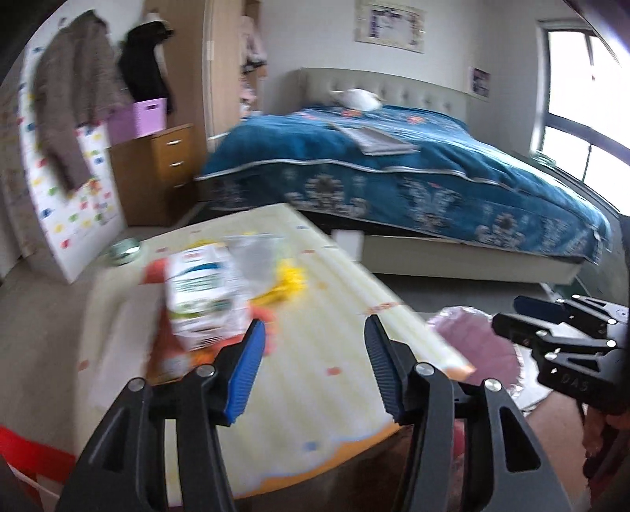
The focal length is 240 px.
Can you see a bed? True or false? Answer: True
